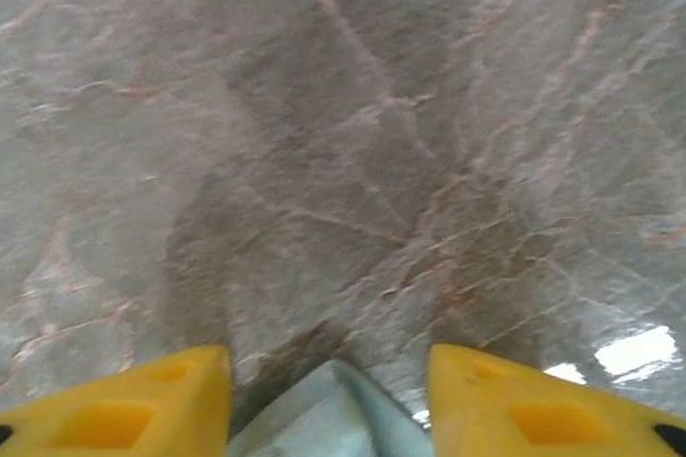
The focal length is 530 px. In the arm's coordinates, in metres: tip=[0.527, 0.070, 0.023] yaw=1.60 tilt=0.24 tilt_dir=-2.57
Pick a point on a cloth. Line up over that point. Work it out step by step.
Cloth: pixel (332, 438)
Going straight down, the gripper lands at: (329, 369)
Offset right in the picture ~ 0.002 m
Offset up in the picture ~ -0.010 m
Picture right, in the arm's axes = (cos(yaw), sin(yaw)) = (cos(1.60), sin(1.60)) = (-0.029, 1.000)
Picture up, in the arm's axes = (-sin(yaw), cos(yaw)) = (-1.000, -0.029)
Move = offset right * picture right + offset up * picture up = 0.002 * (-0.029, 1.000) + (-0.010) * (-1.000, -0.029) = (0.010, 0.002) m
New position = tip + move = (0.527, 0.070) + (0.010, 0.002) = (0.537, 0.072) m
Distance to move = sqrt(0.010**2 + 0.002**2) = 0.010 m
Lined up already (within 0.02 m)? 0.010 < 0.02, so yes
